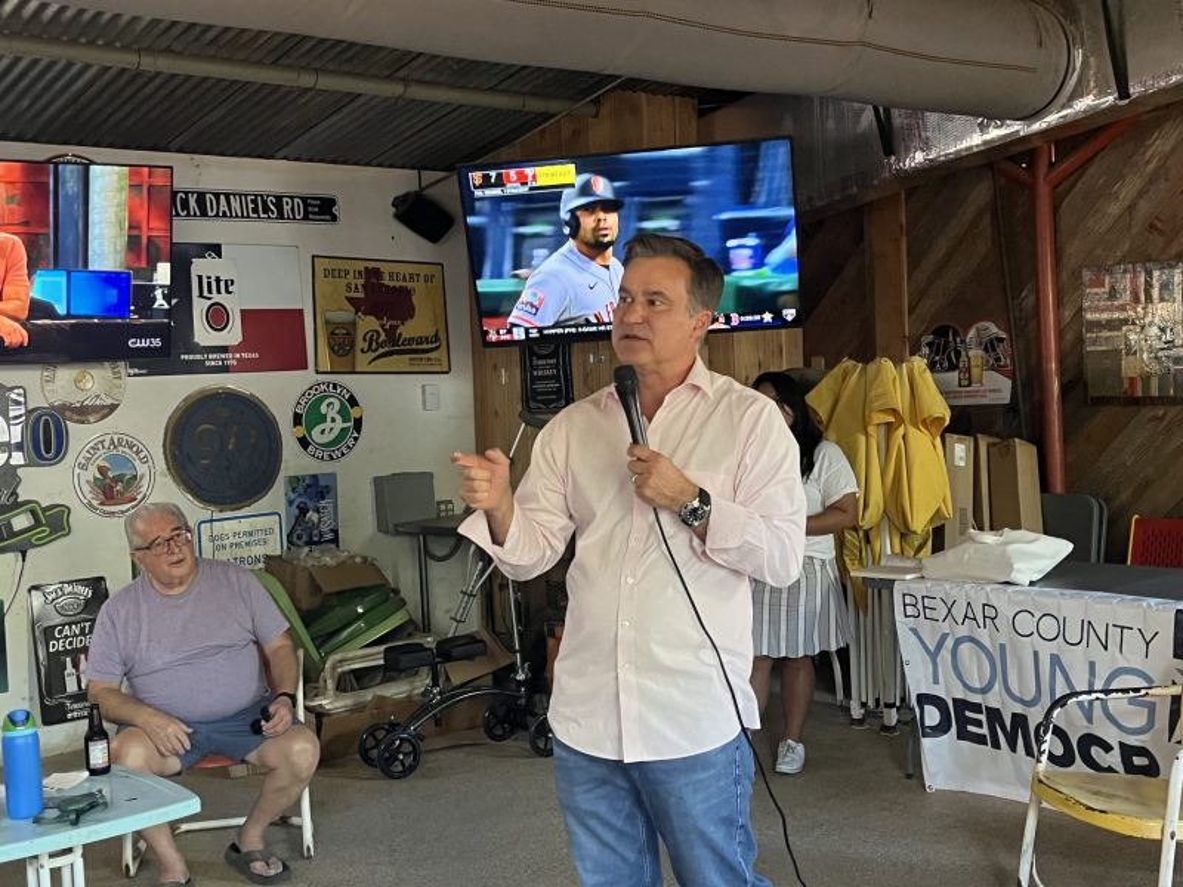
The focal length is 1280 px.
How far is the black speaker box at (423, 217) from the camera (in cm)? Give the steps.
Endpoints: (394, 196), (448, 233)
Real span ≈ 36.0 cm
Span in pixels = sqrt((448 - 394)^2 + (233 - 196)^2) = 65 px
Depth = focal length * real span / span in pixels = 1280 * 36.0 / 65 = 708.9 cm
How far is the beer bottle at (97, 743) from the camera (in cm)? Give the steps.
Endpoints: (94, 703), (98, 775)
Real span ≈ 18.6 cm
Span in pixels = sqrt((98 - 94)^2 + (775 - 703)^2) = 72 px
Depth = focal length * real span / span in pixels = 1280 * 18.6 / 72 = 330.7 cm
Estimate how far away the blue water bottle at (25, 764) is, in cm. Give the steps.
Endpoints: (20, 708), (25, 820)
Real span ≈ 25.5 cm
Span in pixels = sqrt((25 - 20)^2 + (820 - 708)^2) = 112 px
Depth = focal length * real span / span in pixels = 1280 * 25.5 / 112 = 291.4 cm
